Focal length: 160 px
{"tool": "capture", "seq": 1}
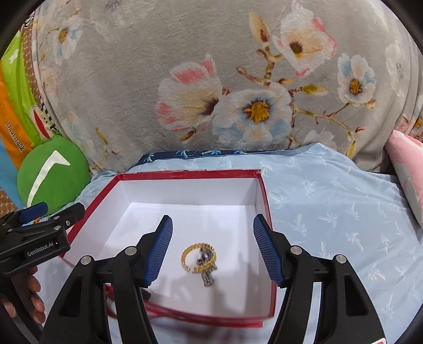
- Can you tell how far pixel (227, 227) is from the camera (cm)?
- 30.4 cm
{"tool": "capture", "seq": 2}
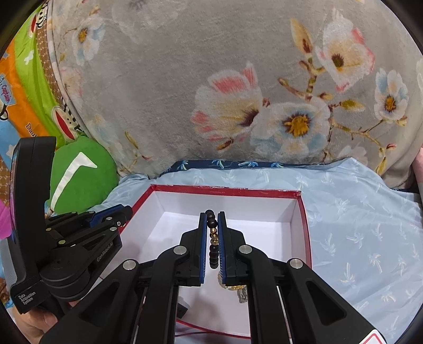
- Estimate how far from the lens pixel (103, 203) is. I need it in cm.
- 50.7 cm
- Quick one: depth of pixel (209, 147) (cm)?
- 45.0 cm
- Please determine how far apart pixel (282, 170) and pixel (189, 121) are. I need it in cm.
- 26.7 cm
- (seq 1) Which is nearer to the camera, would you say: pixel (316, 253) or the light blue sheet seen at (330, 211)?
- pixel (316, 253)
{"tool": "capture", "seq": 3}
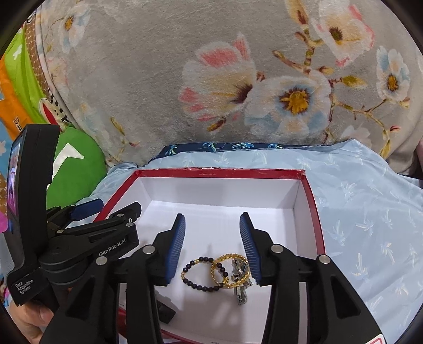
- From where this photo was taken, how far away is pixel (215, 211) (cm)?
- 31.5 cm
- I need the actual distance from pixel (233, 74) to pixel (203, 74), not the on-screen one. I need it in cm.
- 6.1 cm
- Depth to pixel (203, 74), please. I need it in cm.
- 28.8 cm
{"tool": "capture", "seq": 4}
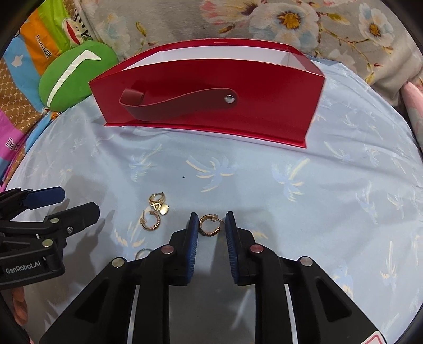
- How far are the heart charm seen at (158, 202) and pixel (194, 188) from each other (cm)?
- 3.5 cm
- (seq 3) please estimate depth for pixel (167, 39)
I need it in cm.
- 22.8 cm
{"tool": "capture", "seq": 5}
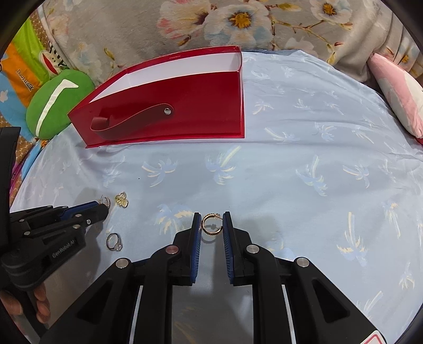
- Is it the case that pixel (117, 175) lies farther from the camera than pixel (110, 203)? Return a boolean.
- true
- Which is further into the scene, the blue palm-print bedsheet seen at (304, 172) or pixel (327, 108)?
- pixel (327, 108)
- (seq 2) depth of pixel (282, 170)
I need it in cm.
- 39.6 cm
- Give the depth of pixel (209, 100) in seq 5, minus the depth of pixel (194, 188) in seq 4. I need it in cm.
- 3.2 cm
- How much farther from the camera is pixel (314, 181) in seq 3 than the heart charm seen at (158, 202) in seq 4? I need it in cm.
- 16.1 cm
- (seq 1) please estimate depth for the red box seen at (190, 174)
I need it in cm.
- 32.1 cm
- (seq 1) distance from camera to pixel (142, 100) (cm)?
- 36.0 cm
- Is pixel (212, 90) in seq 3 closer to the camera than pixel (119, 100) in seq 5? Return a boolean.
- false
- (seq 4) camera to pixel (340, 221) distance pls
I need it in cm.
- 11.5 cm
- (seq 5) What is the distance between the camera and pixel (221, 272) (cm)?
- 11.7 cm
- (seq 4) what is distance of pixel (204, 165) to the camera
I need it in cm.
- 16.5 cm
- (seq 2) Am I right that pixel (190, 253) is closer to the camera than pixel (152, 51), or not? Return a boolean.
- true
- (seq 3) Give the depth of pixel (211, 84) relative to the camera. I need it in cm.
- 30.5 cm
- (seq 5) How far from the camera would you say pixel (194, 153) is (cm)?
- 20.4 cm
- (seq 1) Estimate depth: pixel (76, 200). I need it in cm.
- 43.4 cm
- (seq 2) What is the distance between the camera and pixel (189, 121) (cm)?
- 39.4 cm
